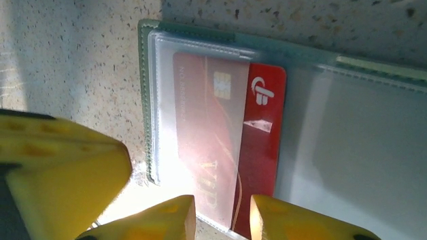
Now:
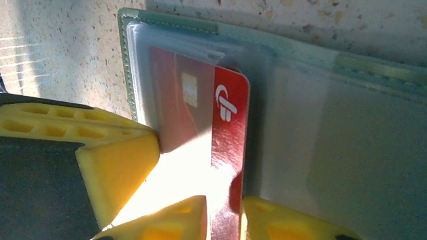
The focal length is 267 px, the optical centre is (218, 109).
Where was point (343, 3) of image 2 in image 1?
[339, 20]
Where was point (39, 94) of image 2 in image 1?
[24, 102]
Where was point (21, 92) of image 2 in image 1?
[0, 100]
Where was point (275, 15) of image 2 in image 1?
[285, 28]
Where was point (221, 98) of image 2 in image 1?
moved
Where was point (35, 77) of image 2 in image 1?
[21, 84]
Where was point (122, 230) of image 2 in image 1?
on the gripper
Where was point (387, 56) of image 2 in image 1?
[373, 59]
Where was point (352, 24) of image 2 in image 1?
[347, 36]
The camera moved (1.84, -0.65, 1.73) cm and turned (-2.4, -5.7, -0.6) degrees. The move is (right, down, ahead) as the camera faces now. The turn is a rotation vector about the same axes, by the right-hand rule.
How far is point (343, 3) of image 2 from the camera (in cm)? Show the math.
In image 1: (339, 20)
Lens distortion: small
Without the rotation = (339, 20) rotated by (2.4, 5.7, 0.6) degrees = (376, 4)
Parallax in x = 376 - 343 = 33 px
Pixels from centre = 376 - 218 = 158 px
Depth = (focal length × move right - pixels from centre × move ahead) / parallax = (267 × 1.84 - 158 × 1.73) / 33 = (491.28 - 273.34) / 33 = 217.94 / 33 = 6.6 cm
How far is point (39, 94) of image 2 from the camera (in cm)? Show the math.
In image 1: (24, 102)
Lens distortion: small
Without the rotation = (24, 102) rotated by (2.4, 5.7, 0.6) degrees = (62, 90)
Parallax in x = 62 - 39 = 23 px
Pixels from centre = 62 - 218 = -156 px
Depth = (focal length × move right - pixels from centre × move ahead) / parallax = (267 × 1.84 - (-156) × 1.73) / 23 = (491.28 - (-269.88)) / 23 = 761.16 / 23 = 33.1 cm
